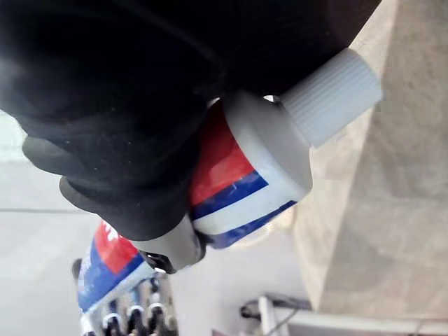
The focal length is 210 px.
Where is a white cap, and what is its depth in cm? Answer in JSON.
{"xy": [329, 99], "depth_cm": 7.2}
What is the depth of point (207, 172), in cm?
7.5
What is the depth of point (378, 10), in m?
0.10
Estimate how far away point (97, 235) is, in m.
0.10
